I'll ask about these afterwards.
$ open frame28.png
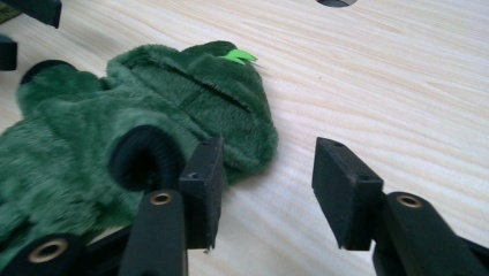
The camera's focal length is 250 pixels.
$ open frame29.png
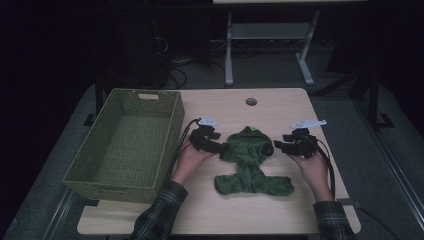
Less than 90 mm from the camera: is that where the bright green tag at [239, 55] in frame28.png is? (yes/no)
No.
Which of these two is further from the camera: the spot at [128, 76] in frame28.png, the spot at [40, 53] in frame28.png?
I'd go with the spot at [40, 53] in frame28.png.
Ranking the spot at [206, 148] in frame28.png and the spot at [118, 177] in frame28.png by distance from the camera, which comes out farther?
The spot at [118, 177] in frame28.png, I'd say.
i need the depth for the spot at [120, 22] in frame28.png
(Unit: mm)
Roughly 272 mm.
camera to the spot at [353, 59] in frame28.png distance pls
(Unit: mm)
225 mm or so.
